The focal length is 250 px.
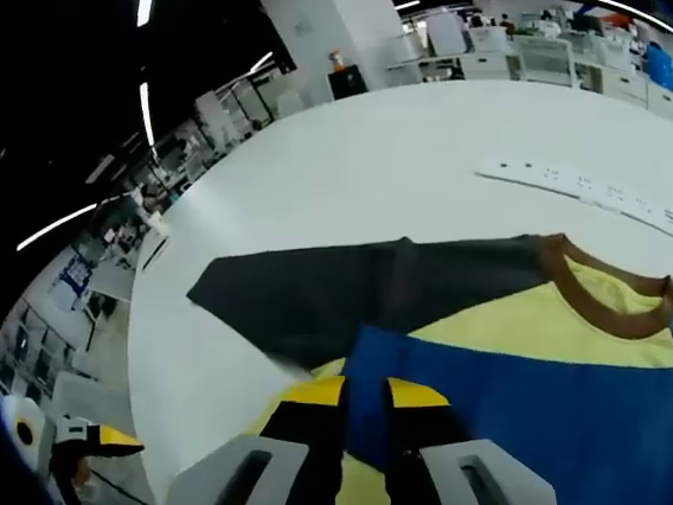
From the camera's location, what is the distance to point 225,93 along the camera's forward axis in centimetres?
430.7

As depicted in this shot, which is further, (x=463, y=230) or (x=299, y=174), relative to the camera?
(x=299, y=174)

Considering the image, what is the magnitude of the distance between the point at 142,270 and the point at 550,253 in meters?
0.97

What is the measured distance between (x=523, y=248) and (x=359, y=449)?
0.617 feet

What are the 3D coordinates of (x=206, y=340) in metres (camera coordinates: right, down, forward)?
(-0.158, 0.103, 0.260)

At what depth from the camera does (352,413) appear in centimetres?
13.4

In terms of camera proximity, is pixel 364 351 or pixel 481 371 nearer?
pixel 481 371

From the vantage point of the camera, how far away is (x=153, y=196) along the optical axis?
379.5 centimetres

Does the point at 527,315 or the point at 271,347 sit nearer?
the point at 527,315

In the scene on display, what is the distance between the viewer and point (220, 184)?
2.734ft

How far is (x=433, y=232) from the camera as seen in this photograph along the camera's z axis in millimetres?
221

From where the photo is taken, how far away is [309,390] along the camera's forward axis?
0.09 m

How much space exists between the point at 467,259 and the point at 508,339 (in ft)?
0.25

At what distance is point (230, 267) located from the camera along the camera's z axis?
13.57 inches

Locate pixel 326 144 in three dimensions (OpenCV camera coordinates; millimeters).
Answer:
(-28, -261, 565)

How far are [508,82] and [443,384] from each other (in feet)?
2.68

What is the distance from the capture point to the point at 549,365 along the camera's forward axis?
0.10 m

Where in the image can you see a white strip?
(588,187)
